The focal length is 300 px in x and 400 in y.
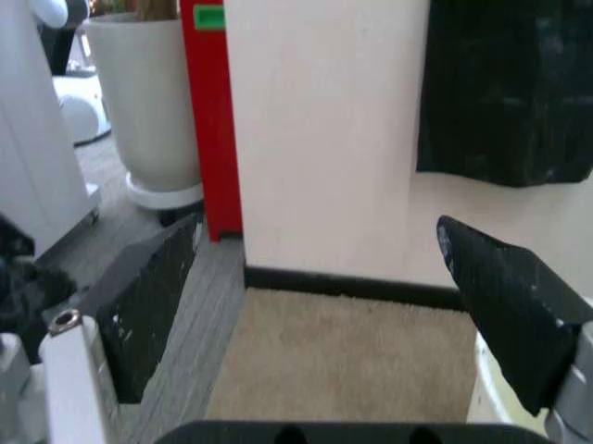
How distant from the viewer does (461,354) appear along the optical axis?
2.220 feet

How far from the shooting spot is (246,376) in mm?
663

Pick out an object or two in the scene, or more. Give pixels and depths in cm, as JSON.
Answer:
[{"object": "bag", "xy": [510, 88], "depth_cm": 49.2}, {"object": "bin", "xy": [496, 402], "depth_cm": 31.5}]

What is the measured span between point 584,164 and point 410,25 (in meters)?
0.36

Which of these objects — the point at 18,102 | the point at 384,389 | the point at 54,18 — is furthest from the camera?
the point at 54,18

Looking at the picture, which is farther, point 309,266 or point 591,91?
point 309,266

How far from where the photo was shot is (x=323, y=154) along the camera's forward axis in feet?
2.18

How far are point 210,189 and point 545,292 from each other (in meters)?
0.88

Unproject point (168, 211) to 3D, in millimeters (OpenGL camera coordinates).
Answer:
(-447, 33, -1068)

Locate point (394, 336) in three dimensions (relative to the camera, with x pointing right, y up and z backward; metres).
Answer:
(0.241, -0.202, -0.714)

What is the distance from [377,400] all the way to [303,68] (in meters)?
0.53

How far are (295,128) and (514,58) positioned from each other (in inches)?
15.61

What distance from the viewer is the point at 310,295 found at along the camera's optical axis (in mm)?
808

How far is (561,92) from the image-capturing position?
47.5 centimetres

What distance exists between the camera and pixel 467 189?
0.64 m

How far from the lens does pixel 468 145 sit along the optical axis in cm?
54.7

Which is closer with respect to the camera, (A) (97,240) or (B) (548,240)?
(B) (548,240)

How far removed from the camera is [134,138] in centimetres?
91.1
